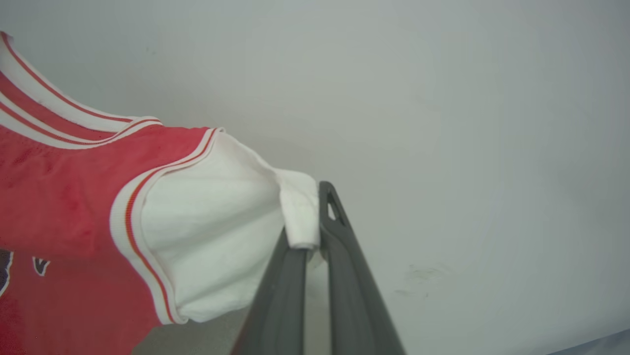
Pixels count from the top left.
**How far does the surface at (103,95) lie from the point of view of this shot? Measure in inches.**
About 16.3 in

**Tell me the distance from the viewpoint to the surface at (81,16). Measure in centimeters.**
About 39.7 cm

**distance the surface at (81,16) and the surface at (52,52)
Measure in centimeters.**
About 11.1 cm

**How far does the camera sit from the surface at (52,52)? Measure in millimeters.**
About 433 mm

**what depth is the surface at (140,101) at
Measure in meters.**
About 0.410 m

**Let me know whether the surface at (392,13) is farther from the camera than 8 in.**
Yes

